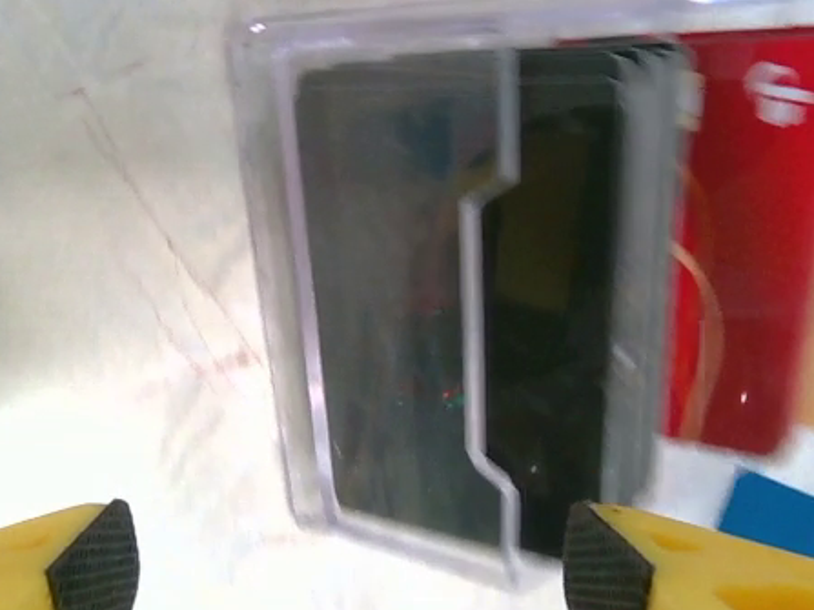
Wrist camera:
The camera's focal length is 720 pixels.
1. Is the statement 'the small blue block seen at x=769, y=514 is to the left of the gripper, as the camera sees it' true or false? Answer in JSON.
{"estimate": "false"}
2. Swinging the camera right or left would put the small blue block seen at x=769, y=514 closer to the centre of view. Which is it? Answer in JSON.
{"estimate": "right"}
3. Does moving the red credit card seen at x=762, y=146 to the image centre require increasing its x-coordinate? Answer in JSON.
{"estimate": "no"}
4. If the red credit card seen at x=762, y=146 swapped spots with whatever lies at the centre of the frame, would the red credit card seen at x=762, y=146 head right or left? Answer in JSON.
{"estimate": "left"}
